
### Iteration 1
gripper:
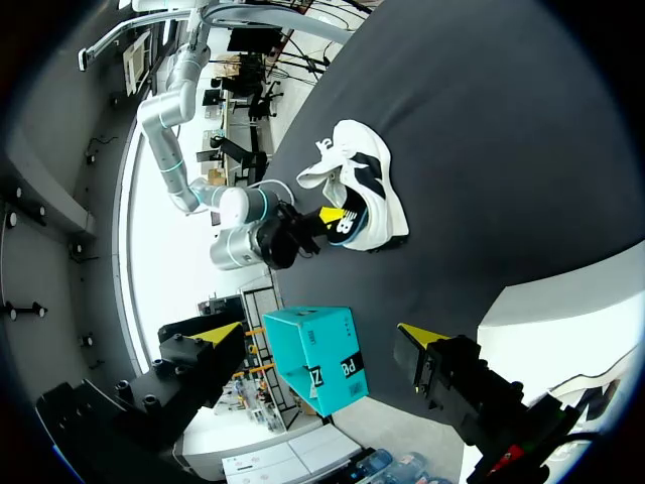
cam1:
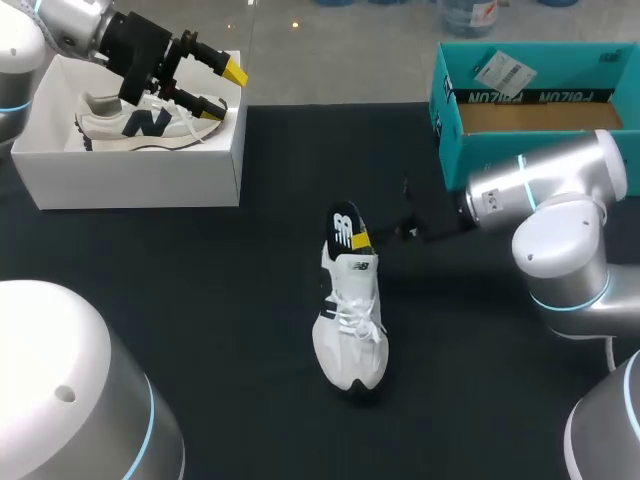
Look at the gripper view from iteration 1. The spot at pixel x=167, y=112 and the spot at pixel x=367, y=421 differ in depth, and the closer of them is the spot at pixel x=167, y=112.
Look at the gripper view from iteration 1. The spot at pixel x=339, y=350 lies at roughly 51cm from the camera.

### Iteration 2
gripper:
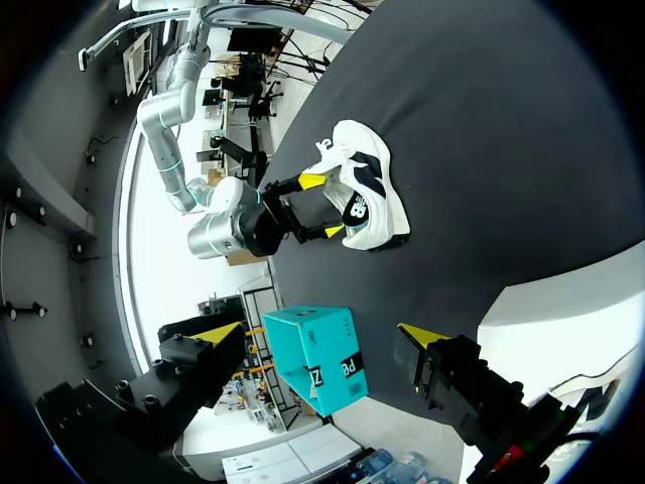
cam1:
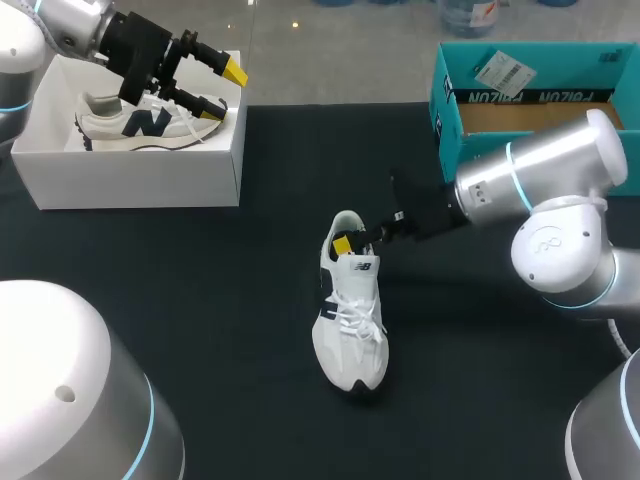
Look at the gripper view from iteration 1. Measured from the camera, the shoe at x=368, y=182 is 35cm away.
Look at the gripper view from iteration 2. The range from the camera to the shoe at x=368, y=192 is 34cm.
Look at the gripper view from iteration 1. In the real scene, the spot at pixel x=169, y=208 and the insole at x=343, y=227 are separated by 350cm, point to point.
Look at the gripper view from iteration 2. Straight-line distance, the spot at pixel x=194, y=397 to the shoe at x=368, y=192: 35cm.
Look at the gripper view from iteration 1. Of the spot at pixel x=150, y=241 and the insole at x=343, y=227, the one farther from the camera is the spot at pixel x=150, y=241.
